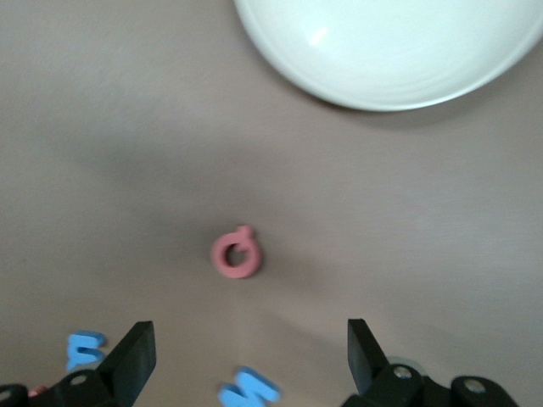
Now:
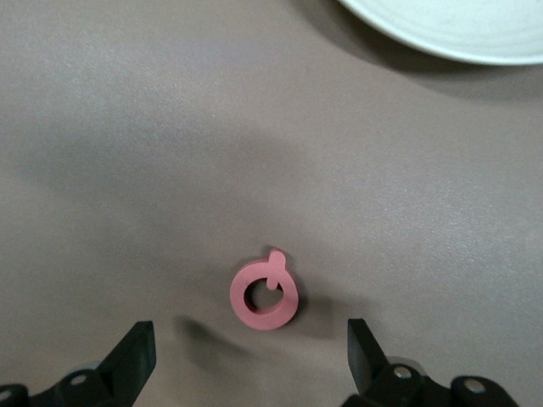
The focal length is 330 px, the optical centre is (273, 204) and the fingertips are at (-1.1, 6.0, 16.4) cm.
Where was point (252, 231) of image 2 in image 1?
[239, 208]
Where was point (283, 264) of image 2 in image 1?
[251, 236]
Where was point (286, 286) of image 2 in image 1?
[252, 249]
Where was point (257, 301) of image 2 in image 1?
[230, 258]
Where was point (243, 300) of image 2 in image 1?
[219, 257]
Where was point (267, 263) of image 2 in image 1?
[239, 233]
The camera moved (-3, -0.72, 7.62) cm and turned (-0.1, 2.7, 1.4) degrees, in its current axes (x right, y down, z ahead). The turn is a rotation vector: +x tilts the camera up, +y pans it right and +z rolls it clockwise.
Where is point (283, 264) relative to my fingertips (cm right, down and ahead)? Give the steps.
Match in image 1: (251, 236)
Lens distortion: small
Corrected for the turn = (251, 236) rotated by (0.1, -2.7, -1.4) degrees = (236, 236)
Parallax in x = 236 − 283 = -47 px
Pixels from centre = 236 − 273 = -37 px
Depth = (focal length × move right − pixels from centre × move ahead) / parallax = (330 × (-3) − (-37) × 7.62) / (-47) = (-990 − (-281.94)) / (-47) = -708.06 / (-47) = 15.1 cm
Right of the camera = (x − centre x) × depth / focal length = (283 − 273) × 15.1 / 330 = 0.5 cm
Down from the camera = (y − centre y) × depth / focal length = (264 − 204) × 15.1 / 330 = 2.7 cm
From the fingertips = (right, down, depth) − fingertips = (0.5, 2.7, 15.1) − (-1.1, 6.0, 16.4) = (1.6, -3.3, -1.3) cm
Between the fingers? no
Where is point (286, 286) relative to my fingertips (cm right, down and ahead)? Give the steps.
Match in image 1: (252, 249)
Lens distortion: small
Corrected for the turn = (252, 249) rotated by (0.1, -2.7, -1.4) degrees = (237, 249)
Parallax in x = 237 − 286 = -49 px
Pixels from centre = 237 − 273 = -36 px
Depth = (focal length × move right − pixels from centre × move ahead) / parallax = (330 × (-3) − (-36) × 7.62) / (-49) = (-990 − (-274.32)) / (-49) = -715.68 / (-49) = 14.6 cm
Right of the camera = (x − centre x) × depth / focal length = (286 − 273) × 14.6 / 330 = 0.6 cm
Down from the camera = (y − centre y) × depth / focal length = (286 − 204) × 14.6 / 330 = 3.6 cm
From the fingertips = (right, down, depth) − fingertips = (0.6, 3.6, 14.6) − (-1.1, 6.0, 16.4) = (1.7, -2.4, -1.8) cm
Between the fingers? no
